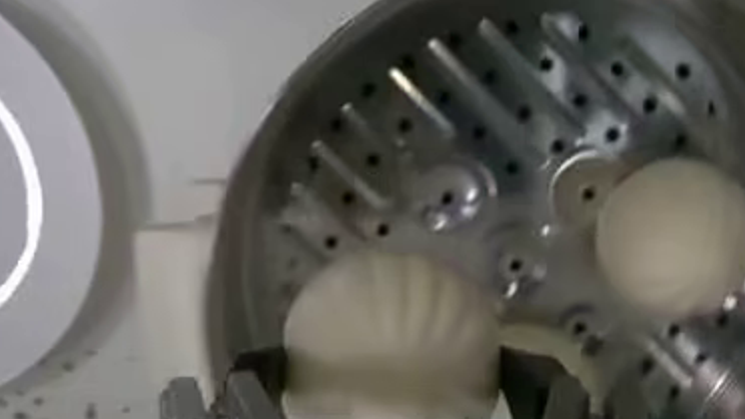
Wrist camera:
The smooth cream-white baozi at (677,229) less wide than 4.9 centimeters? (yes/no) no
